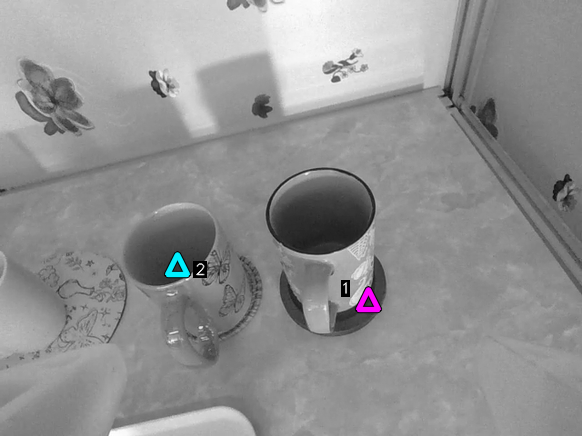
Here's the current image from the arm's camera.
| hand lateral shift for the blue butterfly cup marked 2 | left by 115 mm |
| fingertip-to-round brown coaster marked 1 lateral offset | right by 72 mm |
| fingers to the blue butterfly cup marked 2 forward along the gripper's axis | 226 mm |
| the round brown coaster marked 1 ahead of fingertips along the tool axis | 214 mm |
